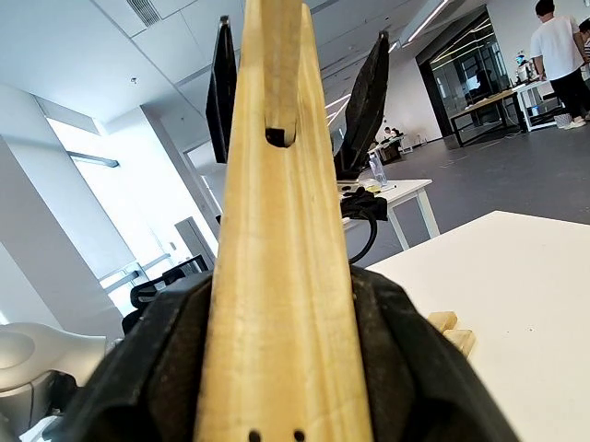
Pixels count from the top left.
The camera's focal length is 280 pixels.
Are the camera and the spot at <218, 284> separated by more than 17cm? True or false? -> False
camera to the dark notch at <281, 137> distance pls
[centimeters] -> Roughly 8.9cm.
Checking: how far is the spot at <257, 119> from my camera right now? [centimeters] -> Somewhere near 9.2cm.
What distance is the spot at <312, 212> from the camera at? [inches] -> I'd say 3.3in.
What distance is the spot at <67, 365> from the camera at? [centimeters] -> I'd estimate 25.2cm.
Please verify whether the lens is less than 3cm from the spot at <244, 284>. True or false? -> False
